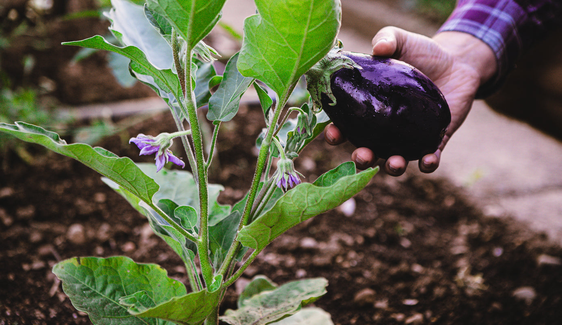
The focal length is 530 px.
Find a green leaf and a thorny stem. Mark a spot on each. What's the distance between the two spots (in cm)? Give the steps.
Green leaf: pixel (301, 207), depth ≈ 43.2 cm
Thorny stem: pixel (201, 176), depth ≈ 47.7 cm
Difference in the image plane ≈ 9.3 cm
Depth difference = 47.7 - 43.2 = 4.5 cm
Total distance = sqrt(difference in the image plane^2 + depth difference^2) = sqrt(9.3^2 + 4.5^2) = 10.3 cm
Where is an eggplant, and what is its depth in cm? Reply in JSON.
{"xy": [384, 105], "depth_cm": 49.6}
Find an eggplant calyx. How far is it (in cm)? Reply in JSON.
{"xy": [325, 74], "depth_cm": 48.5}
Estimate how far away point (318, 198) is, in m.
0.426
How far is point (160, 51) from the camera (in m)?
0.549
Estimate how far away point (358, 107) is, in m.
0.497
